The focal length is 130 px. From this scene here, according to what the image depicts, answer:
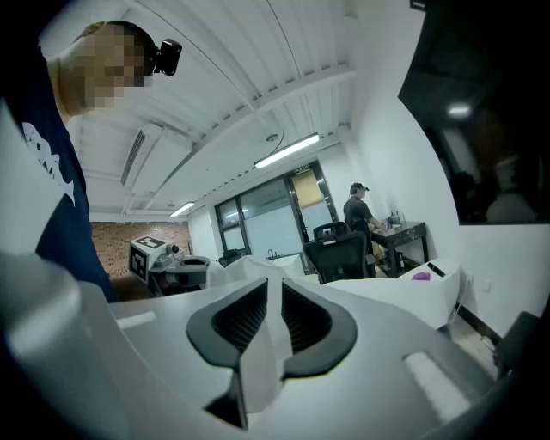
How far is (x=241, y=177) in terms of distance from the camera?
131.90 inches

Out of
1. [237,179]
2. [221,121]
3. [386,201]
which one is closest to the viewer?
[221,121]

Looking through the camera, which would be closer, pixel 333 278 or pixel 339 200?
pixel 333 278

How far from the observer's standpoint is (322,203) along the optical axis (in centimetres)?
301.2

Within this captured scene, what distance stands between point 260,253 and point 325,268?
8.838 ft

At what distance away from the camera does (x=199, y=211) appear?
403.7 cm

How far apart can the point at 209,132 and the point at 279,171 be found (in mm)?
1914

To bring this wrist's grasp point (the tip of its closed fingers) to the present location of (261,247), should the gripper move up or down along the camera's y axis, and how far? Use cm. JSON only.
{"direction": "down", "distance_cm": 87.6}

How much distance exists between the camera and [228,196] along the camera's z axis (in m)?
3.873

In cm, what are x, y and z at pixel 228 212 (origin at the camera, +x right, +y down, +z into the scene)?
(-154.9, -6.5, 403.6)

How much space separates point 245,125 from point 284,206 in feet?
6.889

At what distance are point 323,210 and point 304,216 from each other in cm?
49.3

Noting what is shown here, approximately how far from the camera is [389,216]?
5.618 feet

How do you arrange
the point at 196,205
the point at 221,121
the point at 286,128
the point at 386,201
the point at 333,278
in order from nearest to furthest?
1. the point at 333,278
2. the point at 221,121
3. the point at 386,201
4. the point at 286,128
5. the point at 196,205

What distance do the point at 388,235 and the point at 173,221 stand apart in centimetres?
533.9

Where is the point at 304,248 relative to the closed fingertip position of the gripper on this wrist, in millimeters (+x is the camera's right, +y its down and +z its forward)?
(256, 243, 981)

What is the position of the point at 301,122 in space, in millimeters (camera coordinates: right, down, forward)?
(454, -1662, 2017)

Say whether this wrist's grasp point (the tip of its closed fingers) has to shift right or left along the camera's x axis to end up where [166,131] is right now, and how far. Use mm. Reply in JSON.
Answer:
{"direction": "left", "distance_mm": 1376}

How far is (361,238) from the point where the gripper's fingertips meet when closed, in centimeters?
97.9

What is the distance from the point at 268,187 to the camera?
11.573 feet

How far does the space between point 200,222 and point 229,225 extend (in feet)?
3.587

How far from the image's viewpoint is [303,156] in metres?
2.811

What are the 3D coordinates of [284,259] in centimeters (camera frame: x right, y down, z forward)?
(21.6, 108.5, 305.0)

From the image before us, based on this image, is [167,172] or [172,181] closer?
[167,172]

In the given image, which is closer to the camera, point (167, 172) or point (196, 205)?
point (167, 172)

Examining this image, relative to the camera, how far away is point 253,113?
1398 millimetres

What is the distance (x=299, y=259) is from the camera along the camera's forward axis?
10.128 ft
